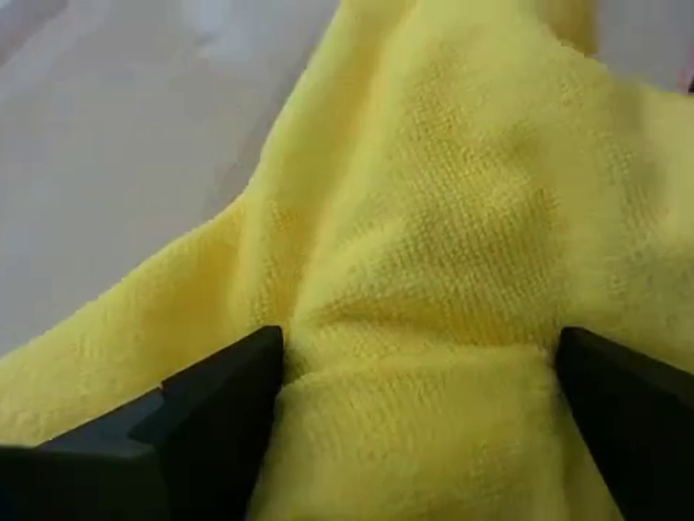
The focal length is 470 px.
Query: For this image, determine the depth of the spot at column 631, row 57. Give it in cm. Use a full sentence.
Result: The depth of the spot at column 631, row 57 is 23.3 cm.
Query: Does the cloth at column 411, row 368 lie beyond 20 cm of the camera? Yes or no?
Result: no
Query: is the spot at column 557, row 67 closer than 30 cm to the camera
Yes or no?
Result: yes
